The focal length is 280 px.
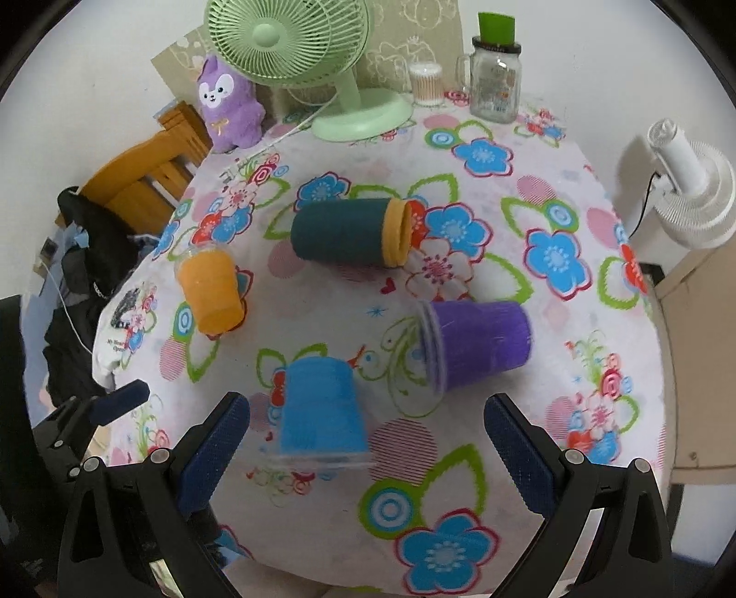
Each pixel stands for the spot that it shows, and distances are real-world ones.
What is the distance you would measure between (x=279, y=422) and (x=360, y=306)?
5.31 inches

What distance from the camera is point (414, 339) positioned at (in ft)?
0.80

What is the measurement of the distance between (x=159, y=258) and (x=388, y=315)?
0.41m

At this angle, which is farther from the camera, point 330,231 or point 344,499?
point 330,231

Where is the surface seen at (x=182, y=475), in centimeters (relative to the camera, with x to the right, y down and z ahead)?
(-5.2, 4.6, 5.9)

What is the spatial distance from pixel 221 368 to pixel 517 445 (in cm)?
28.8

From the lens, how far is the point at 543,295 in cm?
23.1

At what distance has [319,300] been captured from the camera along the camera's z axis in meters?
0.28

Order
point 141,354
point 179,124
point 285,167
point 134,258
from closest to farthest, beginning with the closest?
point 141,354
point 285,167
point 179,124
point 134,258

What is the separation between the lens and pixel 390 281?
271 mm

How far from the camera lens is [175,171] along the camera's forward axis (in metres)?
0.56

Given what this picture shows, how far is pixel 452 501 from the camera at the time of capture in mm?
185

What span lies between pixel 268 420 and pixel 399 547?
0.17 m

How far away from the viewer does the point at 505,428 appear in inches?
3.53

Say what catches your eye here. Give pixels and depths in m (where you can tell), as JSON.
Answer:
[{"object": "dark teal cup", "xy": [349, 232], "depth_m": 0.240}, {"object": "white fan", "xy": [689, 183]}, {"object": "green fan", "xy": [298, 50]}, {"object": "purple plush toy", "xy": [230, 105], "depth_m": 0.364}, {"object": "orange cup", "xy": [211, 295], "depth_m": 0.252}, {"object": "wooden chair", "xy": [146, 170], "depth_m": 0.528}]

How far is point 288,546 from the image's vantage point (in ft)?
0.63

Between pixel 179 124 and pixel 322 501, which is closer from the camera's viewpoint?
pixel 322 501

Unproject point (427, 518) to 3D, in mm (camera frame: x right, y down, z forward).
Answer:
(50, 166, 183)
